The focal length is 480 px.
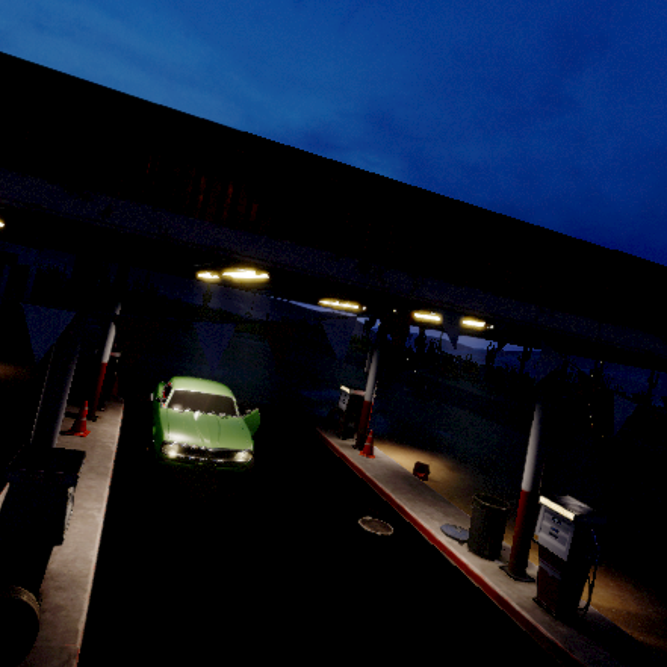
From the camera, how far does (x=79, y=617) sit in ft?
17.3

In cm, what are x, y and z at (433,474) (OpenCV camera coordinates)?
(275, 384, 1419)

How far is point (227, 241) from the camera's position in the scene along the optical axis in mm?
3053

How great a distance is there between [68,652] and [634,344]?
5.91 meters

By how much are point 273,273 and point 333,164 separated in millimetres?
3069

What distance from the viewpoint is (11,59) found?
242cm

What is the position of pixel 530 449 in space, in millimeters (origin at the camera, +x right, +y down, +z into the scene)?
(3299, 1916, 8612)

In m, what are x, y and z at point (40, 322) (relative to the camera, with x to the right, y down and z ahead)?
(-1.87, -0.07, 3.02)

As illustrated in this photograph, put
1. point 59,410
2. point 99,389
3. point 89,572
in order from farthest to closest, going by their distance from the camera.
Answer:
1. point 99,389
2. point 89,572
3. point 59,410

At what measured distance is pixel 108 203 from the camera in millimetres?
2770

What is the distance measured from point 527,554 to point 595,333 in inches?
224

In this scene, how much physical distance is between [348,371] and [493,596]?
96.1ft

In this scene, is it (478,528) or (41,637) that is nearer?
(41,637)

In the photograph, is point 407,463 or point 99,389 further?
point 407,463

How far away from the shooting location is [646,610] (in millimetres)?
8929

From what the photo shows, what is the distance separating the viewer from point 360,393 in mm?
15007

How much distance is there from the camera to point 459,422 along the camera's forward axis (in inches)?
911

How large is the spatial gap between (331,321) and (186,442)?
682 centimetres

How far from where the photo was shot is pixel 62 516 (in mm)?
4893

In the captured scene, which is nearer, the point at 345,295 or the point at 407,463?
the point at 345,295

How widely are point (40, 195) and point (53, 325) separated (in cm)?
85

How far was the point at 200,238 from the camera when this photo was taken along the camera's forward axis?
2.99m

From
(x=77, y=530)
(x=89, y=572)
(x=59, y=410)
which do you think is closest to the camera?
(x=59, y=410)
